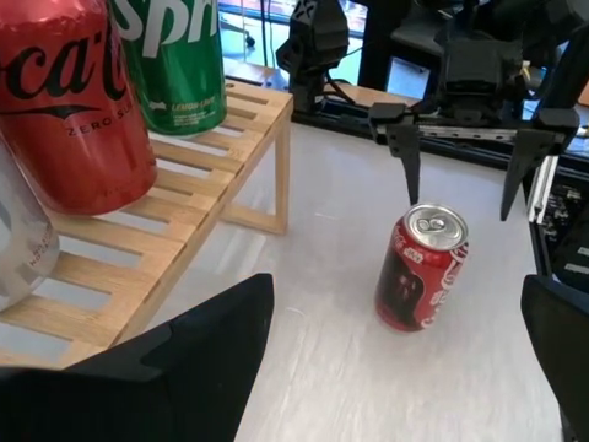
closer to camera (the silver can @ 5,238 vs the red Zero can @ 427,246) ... The silver can
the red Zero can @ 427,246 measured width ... 2.4 in
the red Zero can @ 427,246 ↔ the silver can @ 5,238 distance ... 9.9 in
